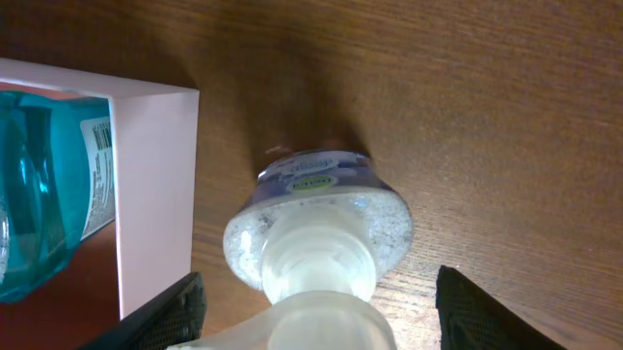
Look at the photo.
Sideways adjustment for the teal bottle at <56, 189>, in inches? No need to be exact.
left: 4 in

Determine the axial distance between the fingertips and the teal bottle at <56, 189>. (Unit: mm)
approx. 35 mm

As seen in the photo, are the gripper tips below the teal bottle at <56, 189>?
yes

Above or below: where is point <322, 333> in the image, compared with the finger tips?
below

